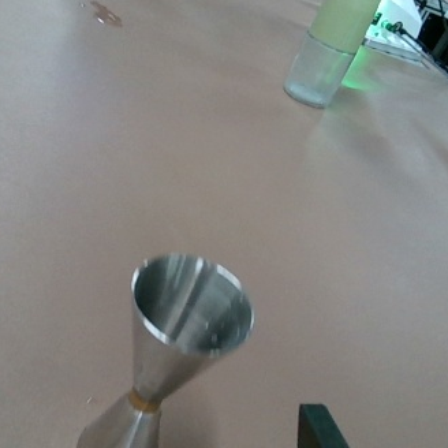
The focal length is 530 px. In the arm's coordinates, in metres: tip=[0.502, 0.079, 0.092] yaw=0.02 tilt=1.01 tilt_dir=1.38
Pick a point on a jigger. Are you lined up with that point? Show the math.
Jigger: pixel (165, 368)
Going straight down, the gripper lands: below the image
Gap right in the image ≈ 0.009 m
Gap up in the image ≈ 0.025 m
Image right, in the arm's axes = (cos(yaw), sin(yaw)) = (cos(0.02), sin(0.02)) = (1.000, 0.020)
Image up, in the arm's axes = (-sin(yaw), cos(yaw)) = (-0.020, 1.000)
Move = gap right * image right + gap up * image up = 0.009 * (1.000, 0.020) + 0.025 * (-0.020, 1.000) = (0.008, 0.025) m
Target = tip + move = (0.502, 0.079) + (0.008, 0.025) = (0.510, 0.104) m
Length of the move = sqrt(0.008^2 + 0.025^2) = 0.026 m
Lined up (within 0.02 m)? 0.026 >= 0.02, so no
